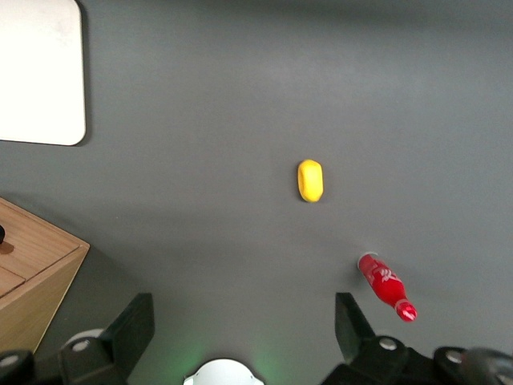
the bottle width (metres):
0.048
the bottle distance to camera (metres):
0.553
